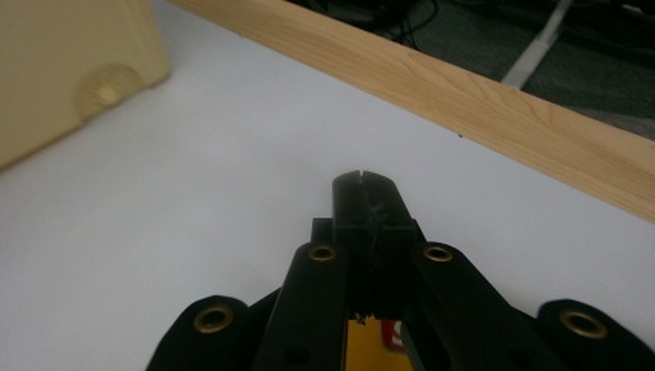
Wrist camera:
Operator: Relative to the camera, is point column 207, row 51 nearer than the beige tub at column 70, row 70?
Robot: No
